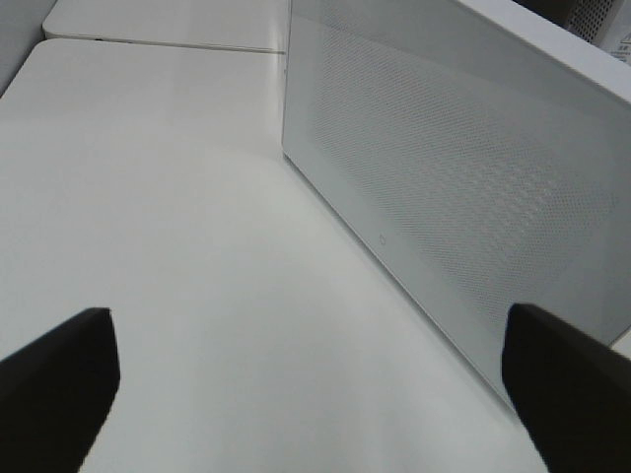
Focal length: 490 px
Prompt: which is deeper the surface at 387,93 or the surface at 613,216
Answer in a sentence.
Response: The surface at 387,93 is further.

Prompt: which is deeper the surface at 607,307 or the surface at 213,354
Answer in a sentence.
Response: The surface at 213,354 is further.

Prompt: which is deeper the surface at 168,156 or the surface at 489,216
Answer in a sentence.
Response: The surface at 168,156 is further.

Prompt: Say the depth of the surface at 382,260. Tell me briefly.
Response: Depth: 431 millimeters.

